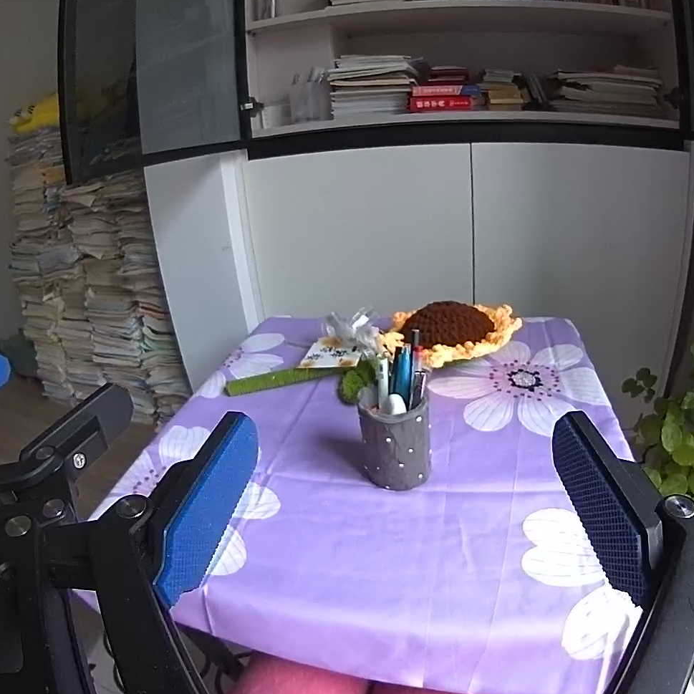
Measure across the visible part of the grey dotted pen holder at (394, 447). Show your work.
Physical span ≈ 6.4 cm
Edge pixels: (362, 439), (429, 436)
Span in pixels = sqrt((429 - 362)^2 + (439 - 436)^2) = 67 px
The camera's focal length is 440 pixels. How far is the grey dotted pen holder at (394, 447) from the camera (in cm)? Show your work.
Depth = focal length * physical span / span in pixels = 440 * 6.4 / 67 = 42.0 cm
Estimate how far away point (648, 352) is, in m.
1.026
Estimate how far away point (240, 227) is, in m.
0.981
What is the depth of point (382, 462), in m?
0.412
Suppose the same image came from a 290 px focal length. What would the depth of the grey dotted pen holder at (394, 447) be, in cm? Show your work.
Depth = focal length * physical span / span in pixels = 290 * 6.4 / 67 = 27.7 cm
